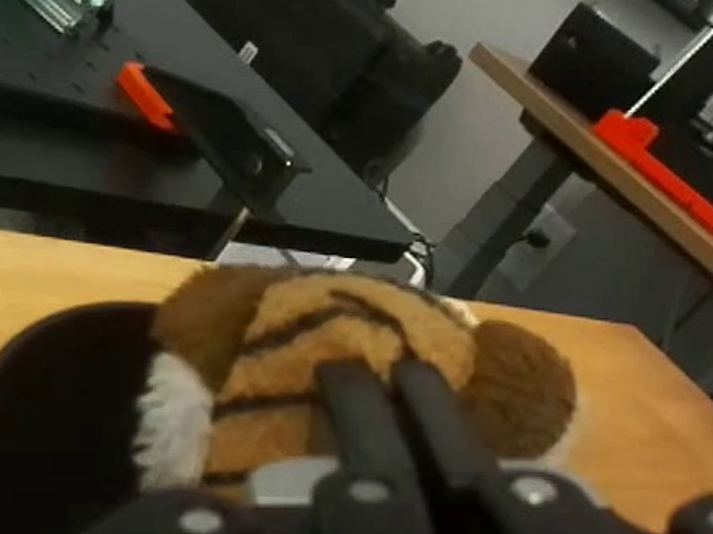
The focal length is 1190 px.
distance camera to pixel 432,159: 2.37 meters
nearer item, pixel 481,484 vs pixel 582,88: pixel 481,484
camera depth of pixel 676,271: 2.11 meters
pixel 85,351 camera range: 0.22 meters
more remote of pixel 710,101 and pixel 447,119: pixel 447,119
